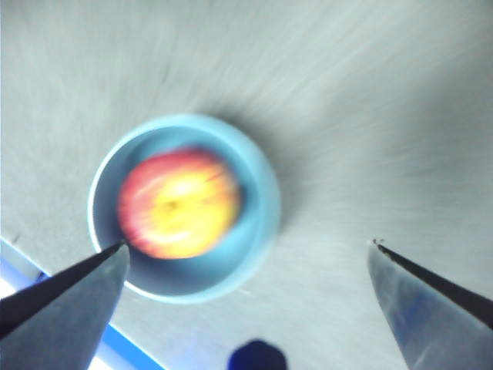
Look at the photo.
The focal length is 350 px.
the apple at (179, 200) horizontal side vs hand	Left
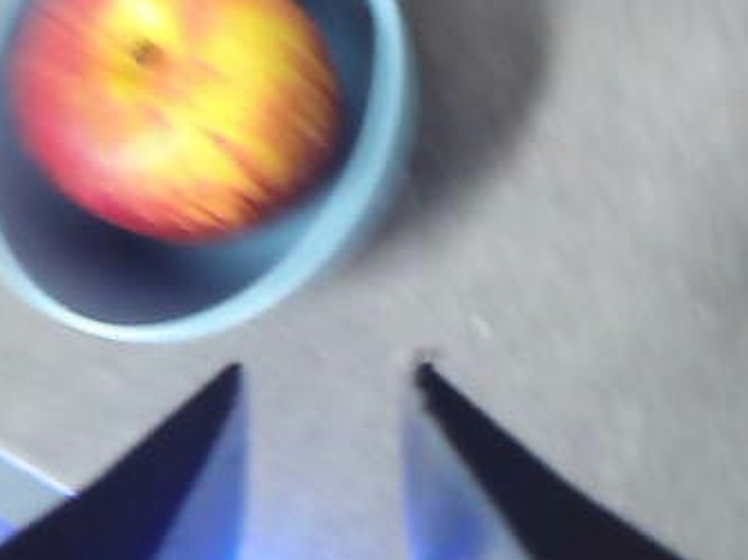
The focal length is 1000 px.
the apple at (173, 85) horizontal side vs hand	Left
